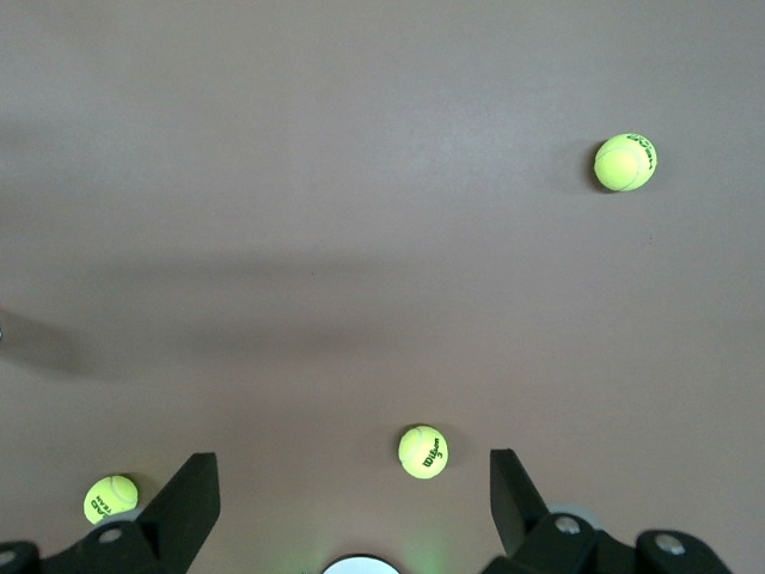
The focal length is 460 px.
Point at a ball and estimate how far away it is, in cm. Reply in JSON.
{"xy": [625, 160], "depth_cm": 53.0}
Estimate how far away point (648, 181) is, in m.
0.586
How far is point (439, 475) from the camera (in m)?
0.685
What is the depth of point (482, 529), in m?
0.702
